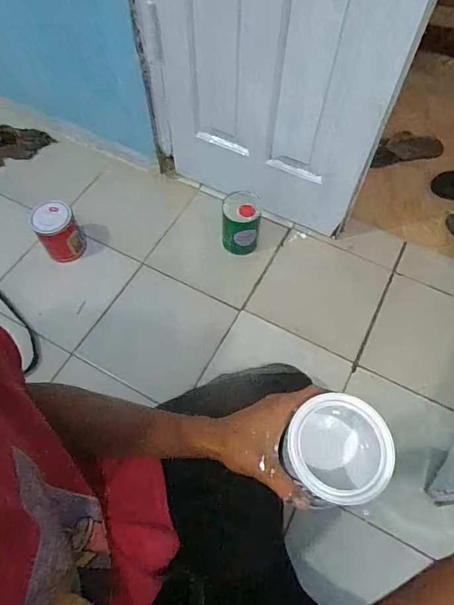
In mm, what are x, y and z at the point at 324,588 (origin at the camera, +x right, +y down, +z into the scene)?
(173, 507, 729)

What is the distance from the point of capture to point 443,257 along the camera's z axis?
1.11 meters

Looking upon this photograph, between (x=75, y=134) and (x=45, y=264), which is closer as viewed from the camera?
(x=45, y=264)

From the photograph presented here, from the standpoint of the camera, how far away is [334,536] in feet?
2.60

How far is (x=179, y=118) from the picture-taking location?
3.749 ft

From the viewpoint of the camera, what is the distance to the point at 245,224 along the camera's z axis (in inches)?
40.65

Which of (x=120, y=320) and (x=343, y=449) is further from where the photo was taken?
(x=120, y=320)

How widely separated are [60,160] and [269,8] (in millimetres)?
768

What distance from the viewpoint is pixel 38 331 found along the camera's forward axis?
0.99 meters

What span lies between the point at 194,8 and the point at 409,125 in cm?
83.0

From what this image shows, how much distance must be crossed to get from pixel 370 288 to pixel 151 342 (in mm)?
579

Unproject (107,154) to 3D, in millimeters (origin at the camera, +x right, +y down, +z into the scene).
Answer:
(-387, -479, 1329)

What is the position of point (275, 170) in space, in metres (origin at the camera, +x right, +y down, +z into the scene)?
(0.128, -0.347, 1.077)

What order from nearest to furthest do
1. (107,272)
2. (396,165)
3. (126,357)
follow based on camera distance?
(126,357) < (107,272) < (396,165)

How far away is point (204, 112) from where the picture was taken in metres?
1.40

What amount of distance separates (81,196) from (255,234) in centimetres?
57.6

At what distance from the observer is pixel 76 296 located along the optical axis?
3.466 ft

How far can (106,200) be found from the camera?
1241 mm

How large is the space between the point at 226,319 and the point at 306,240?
33.4cm

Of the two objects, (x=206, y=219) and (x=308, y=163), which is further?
(x=206, y=219)

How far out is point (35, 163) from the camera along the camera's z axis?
4.356ft

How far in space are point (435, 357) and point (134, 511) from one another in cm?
80.9

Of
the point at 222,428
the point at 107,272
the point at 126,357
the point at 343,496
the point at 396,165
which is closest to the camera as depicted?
the point at 343,496
